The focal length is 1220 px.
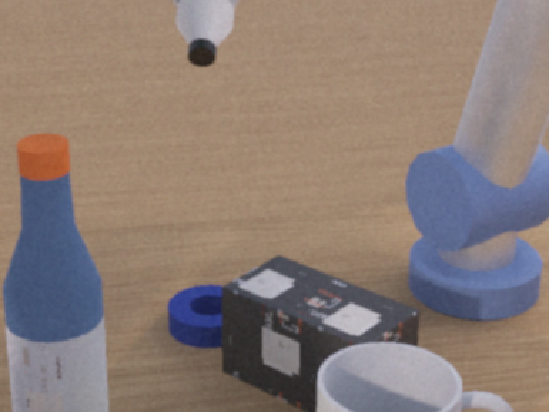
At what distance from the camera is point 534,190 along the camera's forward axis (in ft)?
3.155

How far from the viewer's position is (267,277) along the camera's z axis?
892 millimetres

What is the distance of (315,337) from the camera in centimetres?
83.4

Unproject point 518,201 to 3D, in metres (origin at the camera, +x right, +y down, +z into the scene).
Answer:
(0.190, -0.003, 0.955)

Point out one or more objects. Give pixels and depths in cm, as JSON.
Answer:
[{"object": "bottle", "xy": [204, 12], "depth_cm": 126.5}]

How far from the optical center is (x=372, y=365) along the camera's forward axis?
2.636 ft

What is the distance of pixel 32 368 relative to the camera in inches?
29.07

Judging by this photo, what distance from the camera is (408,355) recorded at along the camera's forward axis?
79.7 cm

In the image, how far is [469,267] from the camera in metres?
0.982

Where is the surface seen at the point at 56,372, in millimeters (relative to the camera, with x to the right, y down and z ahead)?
(-131, 100, 738)

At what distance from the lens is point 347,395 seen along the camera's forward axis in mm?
806
